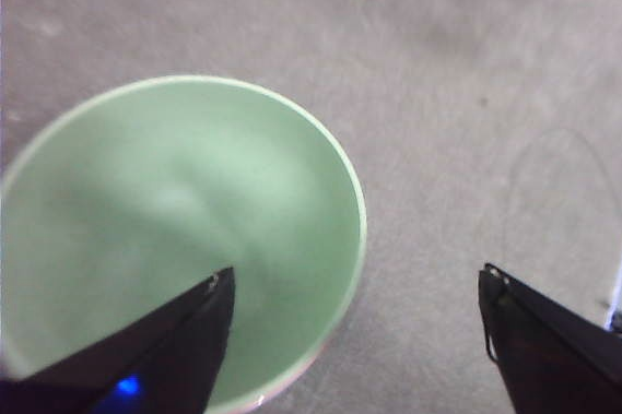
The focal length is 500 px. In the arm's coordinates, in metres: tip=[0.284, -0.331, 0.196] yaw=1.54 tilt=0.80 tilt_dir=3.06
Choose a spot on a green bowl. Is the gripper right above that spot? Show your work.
Green bowl: pixel (171, 180)
Spot straight below the gripper: (344, 358)
Gap right in the image ≈ -0.100 m
Gap up in the image ≈ 0.091 m
Image right, in the arm's axes = (cos(yaw), sin(yaw)) = (cos(1.54), sin(1.54)) = (0.031, 1.000)
Image up, in the arm's axes = (-sin(yaw), cos(yaw)) = (-1.000, 0.031)
Move = gap right × image right + gap up × image up = -0.100 × (0.031, 1.000) + 0.091 × (-1.000, 0.031) = (-0.094, -0.097) m
New position = tip + move = (0.284, -0.331) + (-0.094, -0.097) = (0.190, -0.428) m
Distance to move = √((-0.094)² + (-0.097)²) = 0.135 m
Lined up (within 0.02 m)? 0.135 ≥ 0.02, so no
